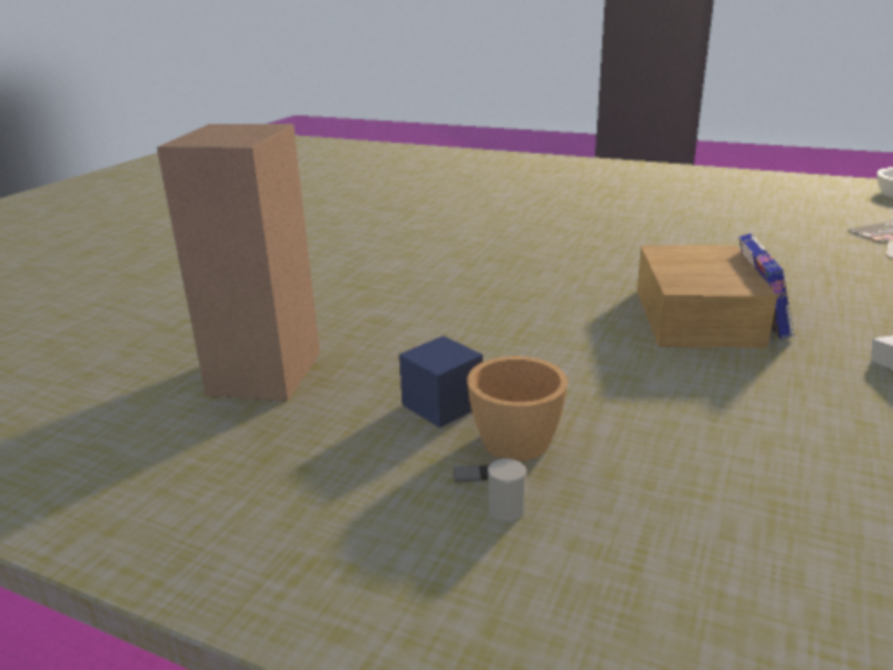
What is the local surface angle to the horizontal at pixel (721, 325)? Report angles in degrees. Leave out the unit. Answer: 90
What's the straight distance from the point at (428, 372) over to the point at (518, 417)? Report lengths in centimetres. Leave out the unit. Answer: 9
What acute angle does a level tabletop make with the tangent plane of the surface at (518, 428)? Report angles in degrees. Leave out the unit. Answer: 80
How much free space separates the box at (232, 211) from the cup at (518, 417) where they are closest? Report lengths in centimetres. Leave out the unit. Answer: 16
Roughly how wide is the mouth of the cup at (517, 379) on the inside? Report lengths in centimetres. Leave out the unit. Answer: 6
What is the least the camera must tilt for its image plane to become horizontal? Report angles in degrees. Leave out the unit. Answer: 64
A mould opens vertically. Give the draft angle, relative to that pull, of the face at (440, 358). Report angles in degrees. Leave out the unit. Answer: 90
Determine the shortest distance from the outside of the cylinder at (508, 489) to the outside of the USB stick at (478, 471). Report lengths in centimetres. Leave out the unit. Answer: 2
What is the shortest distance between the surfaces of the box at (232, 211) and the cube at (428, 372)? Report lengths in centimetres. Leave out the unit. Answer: 10
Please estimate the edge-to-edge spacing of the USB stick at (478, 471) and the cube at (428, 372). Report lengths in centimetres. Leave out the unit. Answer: 6
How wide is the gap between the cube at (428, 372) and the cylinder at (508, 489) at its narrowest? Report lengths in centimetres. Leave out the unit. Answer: 10
